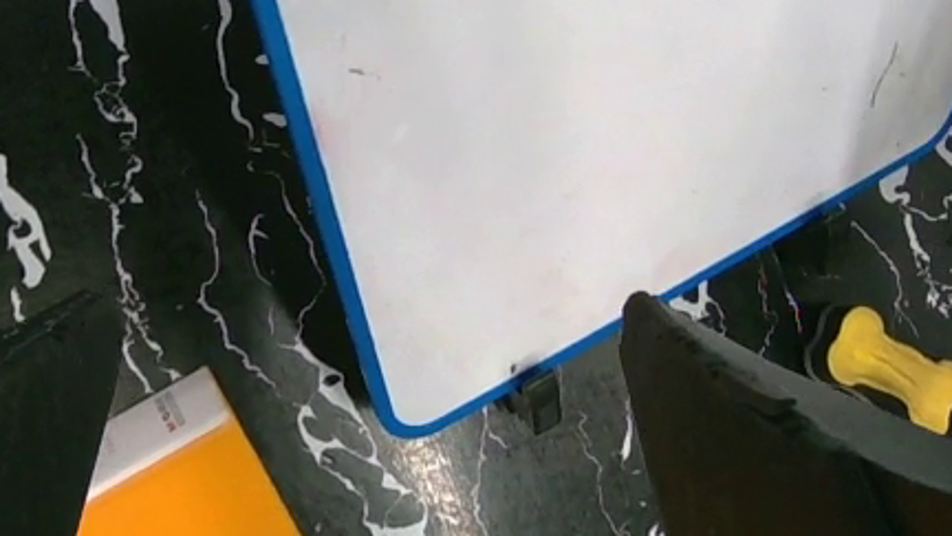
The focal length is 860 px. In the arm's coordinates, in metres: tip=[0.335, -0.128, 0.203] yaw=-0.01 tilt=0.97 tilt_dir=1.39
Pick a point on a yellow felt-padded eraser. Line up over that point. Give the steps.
Yellow felt-padded eraser: pixel (869, 358)
Where the gripper would land: (258, 283)
Offset right in the image ≈ 0.269 m
Offset up in the image ≈ -0.032 m
Image right, in the arm's axes = (cos(yaw), sin(yaw)) = (cos(-0.01), sin(-0.01)) = (1.000, -0.010)
Image up, in the arm's axes = (-sin(yaw), cos(yaw)) = (0.010, 1.000)
Move = offset right × image right + offset up × image up = 0.269 × (1.000, -0.010) + (-0.032) × (0.010, 1.000) = (0.269, -0.035) m
New position = tip + move = (0.335, -0.128) + (0.269, -0.035) = (0.604, -0.163) m
Distance to move = √(0.269² + (-0.035)²) = 0.271 m
Already lined up (within 0.02 m)? 0.271 ≥ 0.02, so no
